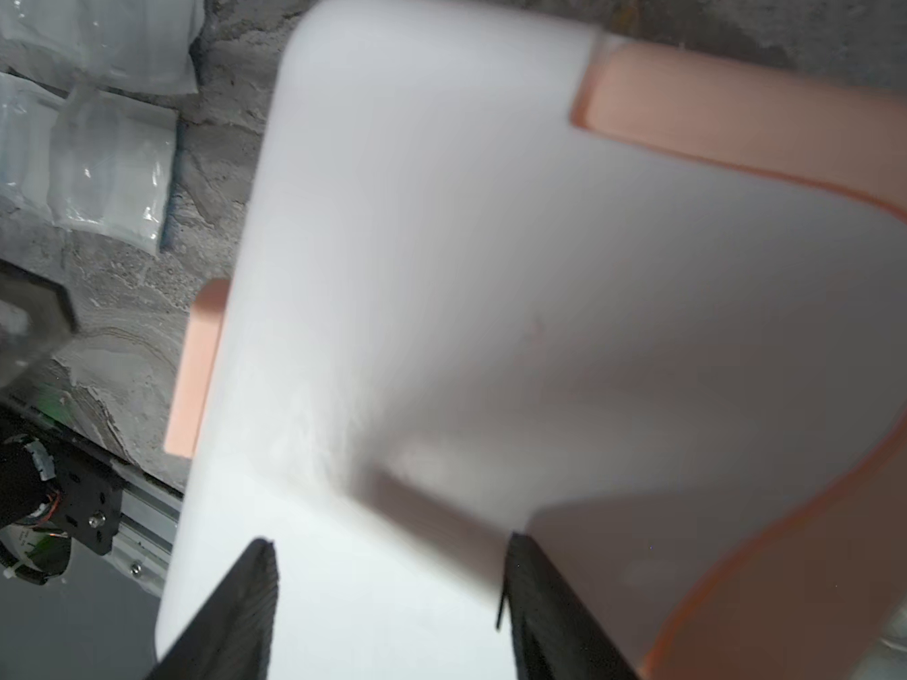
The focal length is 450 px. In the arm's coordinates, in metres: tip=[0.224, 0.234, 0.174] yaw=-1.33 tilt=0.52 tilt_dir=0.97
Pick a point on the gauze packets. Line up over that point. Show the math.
Gauze packets: at (87, 158)
Where the gripper would land: (414, 541)
Offset right in the picture ≈ -0.308 m
Offset up in the picture ≈ 0.131 m
Picture right, in the arm's axes = (cos(yaw), sin(yaw)) = (cos(-1.33), sin(-1.33)) = (0.238, -0.971)
Picture up, in the arm's axes = (-sin(yaw), cos(yaw)) = (0.971, 0.238)
Move = offset right * picture right + offset up * picture up = -0.308 * (0.238, -0.971) + 0.131 * (0.971, 0.238) = (0.054, 0.330) m
Goal = tip + move = (0.224, 0.234) + (0.054, 0.330) = (0.278, 0.564) m
Length of the move = sqrt(0.054^2 + 0.330^2) = 0.334 m
Lined up to begin with (within 0.02 m)? 0.334 >= 0.02, so no
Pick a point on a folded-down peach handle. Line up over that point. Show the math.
Folded-down peach handle: at (819, 144)
Where the gripper would land: (414, 541)
Offset right in the picture ≈ 0.070 m
Offset up in the picture ≈ 0.079 m
Picture right, in the arm's axes = (cos(yaw), sin(yaw)) = (cos(-1.33), sin(-1.33)) = (0.238, -0.971)
Picture up, in the arm's axes = (-sin(yaw), cos(yaw)) = (0.971, 0.238)
Move = offset right * picture right + offset up * picture up = 0.070 * (0.238, -0.971) + 0.079 * (0.971, 0.238) = (0.093, -0.049) m
Goal = tip + move = (0.224, 0.234) + (0.093, -0.049) = (0.317, 0.185) m
Length of the move = sqrt(0.093^2 + (-0.049)^2) = 0.105 m
Lined up to begin with (within 0.02 m)? 0.105 >= 0.02, so no
